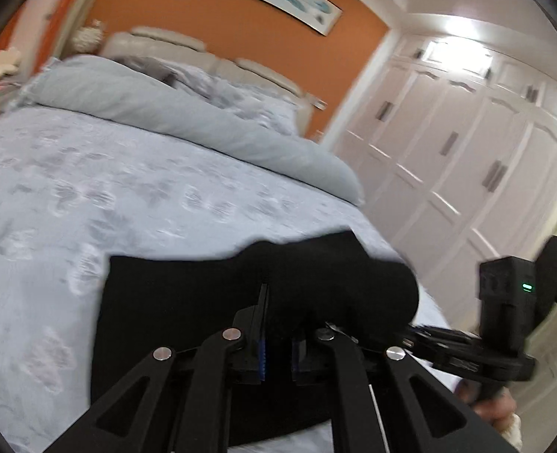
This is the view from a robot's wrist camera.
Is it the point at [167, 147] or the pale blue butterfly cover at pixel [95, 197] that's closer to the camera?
the pale blue butterfly cover at pixel [95, 197]
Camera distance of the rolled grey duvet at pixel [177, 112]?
approximately 72.9 cm
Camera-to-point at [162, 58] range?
approximately 111.9 cm
